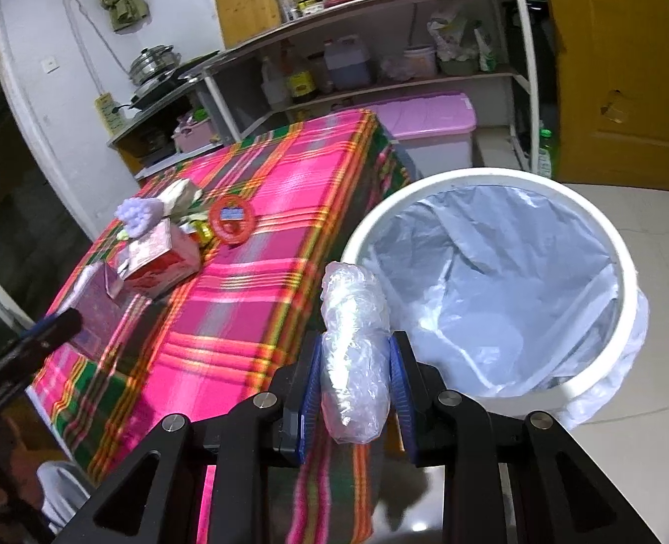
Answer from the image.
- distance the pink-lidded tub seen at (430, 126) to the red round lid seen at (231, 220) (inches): 27.6
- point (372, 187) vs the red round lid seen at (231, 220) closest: red round lid seen at (231, 220)
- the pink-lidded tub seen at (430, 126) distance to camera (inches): 29.7
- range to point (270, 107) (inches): 46.3
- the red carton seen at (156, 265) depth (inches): 9.5
